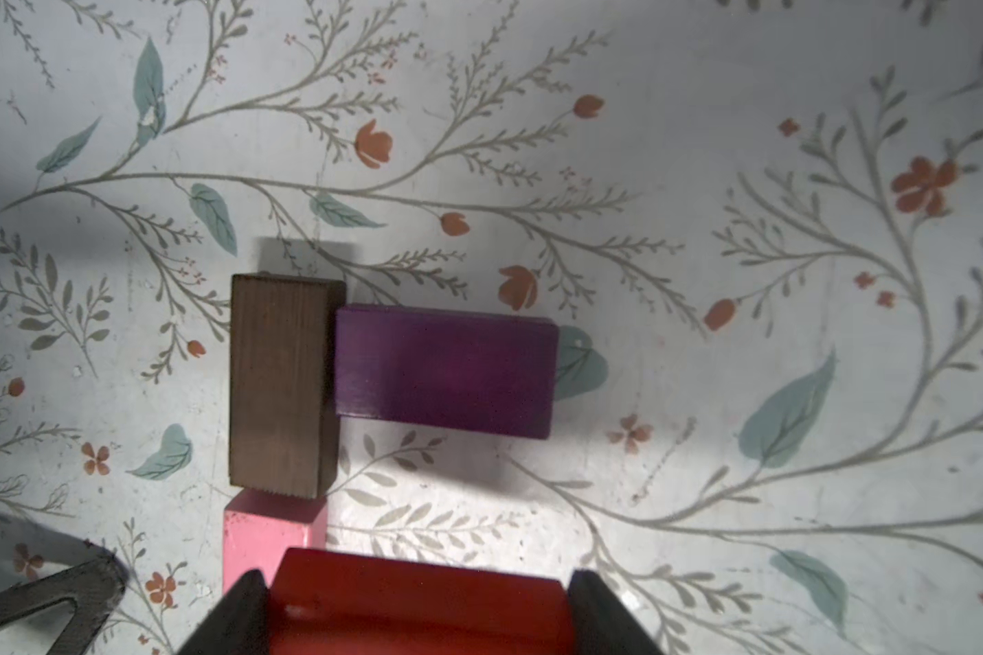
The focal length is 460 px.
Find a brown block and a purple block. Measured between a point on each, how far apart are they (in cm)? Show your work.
Brown block: pixel (282, 311), depth ≈ 12.8 cm
Purple block: pixel (438, 368), depth ≈ 12.3 cm
Offset across the image ≈ 4.5 cm
Depth offset = 12.8 - 12.3 = 0.5 cm
Distance = sqrt(offset across the image^2 + depth offset^2) = sqrt(4.5^2 + 0.5^2) = 4.5 cm
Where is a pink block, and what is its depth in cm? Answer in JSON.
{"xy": [273, 522], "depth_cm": 13.8}
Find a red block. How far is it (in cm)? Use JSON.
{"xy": [406, 645], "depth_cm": 8.9}
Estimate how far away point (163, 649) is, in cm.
17.0
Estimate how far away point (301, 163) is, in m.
0.137
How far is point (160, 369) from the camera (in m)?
0.154
